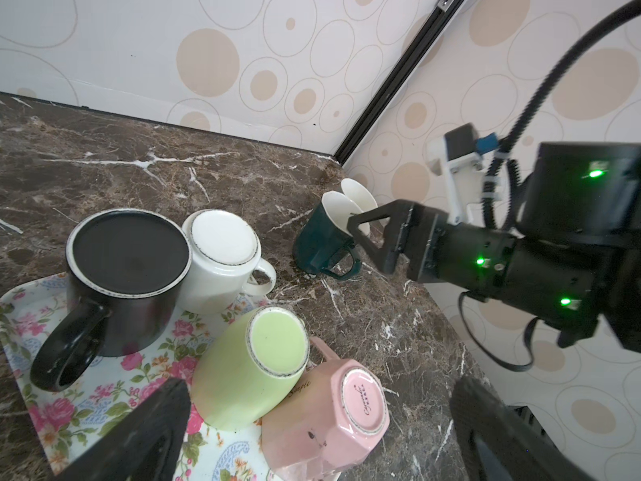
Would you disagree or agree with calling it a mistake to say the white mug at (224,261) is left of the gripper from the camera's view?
disagree

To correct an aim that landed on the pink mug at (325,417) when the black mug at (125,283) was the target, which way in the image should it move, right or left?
left

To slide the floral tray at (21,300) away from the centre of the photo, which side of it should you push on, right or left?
right

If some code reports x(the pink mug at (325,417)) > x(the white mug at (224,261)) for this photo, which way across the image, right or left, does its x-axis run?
right

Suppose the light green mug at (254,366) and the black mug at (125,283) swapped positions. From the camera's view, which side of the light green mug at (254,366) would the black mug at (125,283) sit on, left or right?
right

